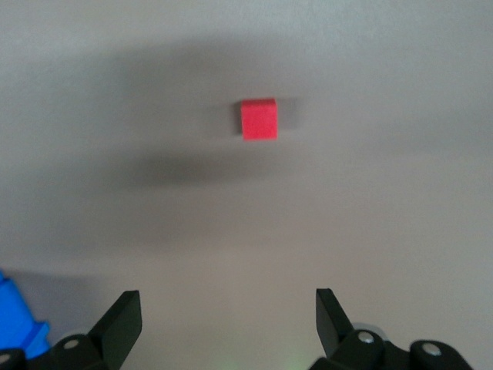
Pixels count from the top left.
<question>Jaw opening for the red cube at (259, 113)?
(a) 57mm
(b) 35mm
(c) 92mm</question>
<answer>b</answer>
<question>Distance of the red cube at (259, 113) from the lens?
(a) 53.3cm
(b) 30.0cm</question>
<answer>b</answer>
